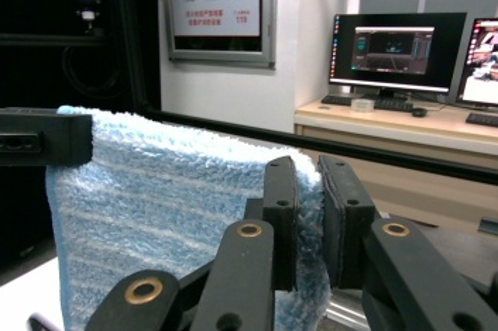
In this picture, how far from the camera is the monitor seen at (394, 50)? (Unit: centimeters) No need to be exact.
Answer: 151 centimeters.
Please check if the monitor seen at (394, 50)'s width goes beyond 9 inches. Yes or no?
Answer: Yes.
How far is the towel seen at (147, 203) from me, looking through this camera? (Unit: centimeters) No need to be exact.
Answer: 14 centimeters.
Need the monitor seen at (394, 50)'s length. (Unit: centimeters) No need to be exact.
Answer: 60 centimeters.
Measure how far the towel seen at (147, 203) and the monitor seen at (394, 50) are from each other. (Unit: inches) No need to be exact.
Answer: 63 inches.
